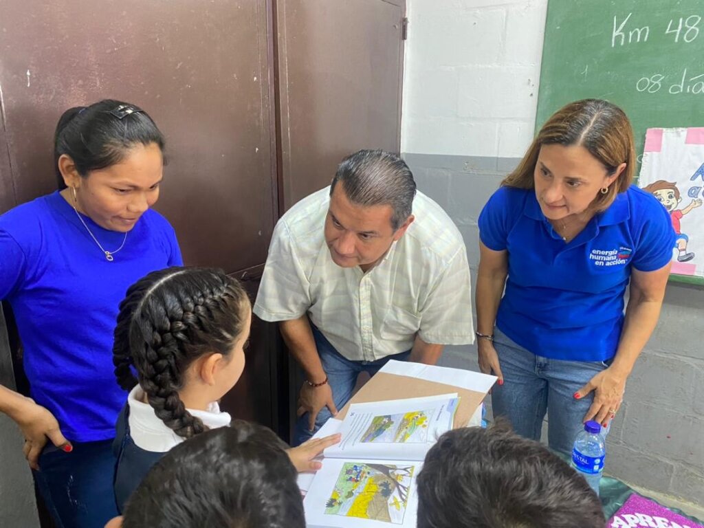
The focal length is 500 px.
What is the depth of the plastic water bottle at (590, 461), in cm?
110.9
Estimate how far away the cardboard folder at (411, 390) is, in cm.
118.6
